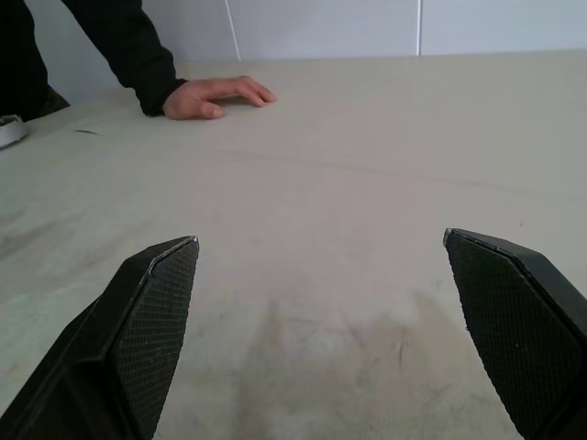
quick check: point (48,310) or point (395,390) closer to cam?
a) point (48,310) b) point (395,390)
b
distance camera point (503,203)
a) 7 cm b) 23 cm c) 13 cm
b
What depth does the camera see point (228,345) at?
a) 27 cm b) 13 cm c) 9 cm d) 19 cm
d
Out of point (497,378) and point (214,411), which is closer in?
a) point (214,411) b) point (497,378)
b
Along the viewing direction, how far away is point (422,408)?
a) 29 cm b) 7 cm c) 14 cm d) 4 cm
c
